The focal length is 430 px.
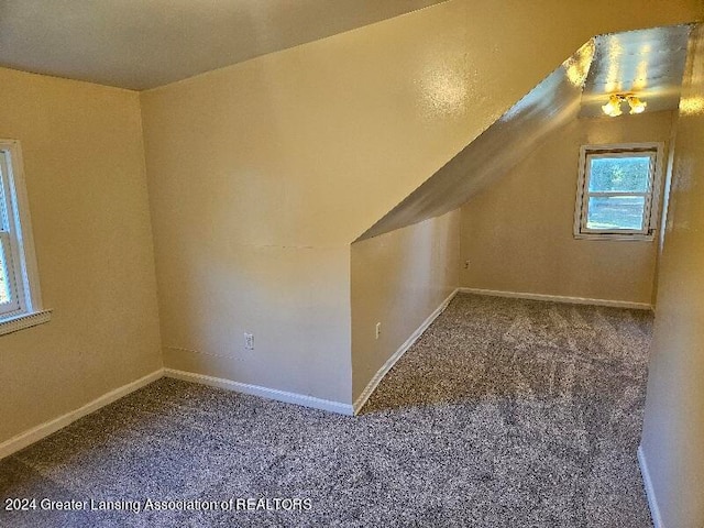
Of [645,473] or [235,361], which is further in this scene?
[235,361]

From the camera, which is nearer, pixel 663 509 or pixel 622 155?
pixel 663 509

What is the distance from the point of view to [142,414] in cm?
281

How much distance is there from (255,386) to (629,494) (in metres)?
2.25

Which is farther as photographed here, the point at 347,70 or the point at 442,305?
the point at 442,305

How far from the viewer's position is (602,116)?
4926 mm

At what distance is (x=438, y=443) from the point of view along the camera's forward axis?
8.02 feet

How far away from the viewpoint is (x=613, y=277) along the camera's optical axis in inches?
206

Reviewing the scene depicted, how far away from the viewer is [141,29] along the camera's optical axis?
2004 mm

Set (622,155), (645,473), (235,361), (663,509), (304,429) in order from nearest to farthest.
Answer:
(663,509)
(645,473)
(304,429)
(235,361)
(622,155)

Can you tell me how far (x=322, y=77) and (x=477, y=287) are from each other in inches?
167

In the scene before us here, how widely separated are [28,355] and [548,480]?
293 centimetres

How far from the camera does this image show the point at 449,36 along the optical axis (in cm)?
214

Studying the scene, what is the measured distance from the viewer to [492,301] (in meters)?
5.52

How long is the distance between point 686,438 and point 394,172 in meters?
1.72

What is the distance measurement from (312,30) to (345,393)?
2.14 metres

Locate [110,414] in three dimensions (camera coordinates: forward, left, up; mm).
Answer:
(2814, 1584, -985)

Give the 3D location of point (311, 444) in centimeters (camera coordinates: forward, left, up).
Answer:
(245, 23, -103)

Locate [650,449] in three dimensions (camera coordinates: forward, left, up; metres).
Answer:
(2.09, -1.45, -0.90)

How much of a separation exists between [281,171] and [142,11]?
1.08 metres

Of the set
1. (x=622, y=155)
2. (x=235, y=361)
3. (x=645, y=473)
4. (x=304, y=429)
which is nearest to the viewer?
(x=645, y=473)

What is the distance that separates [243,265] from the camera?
9.65ft

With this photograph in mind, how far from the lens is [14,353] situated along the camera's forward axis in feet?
7.93
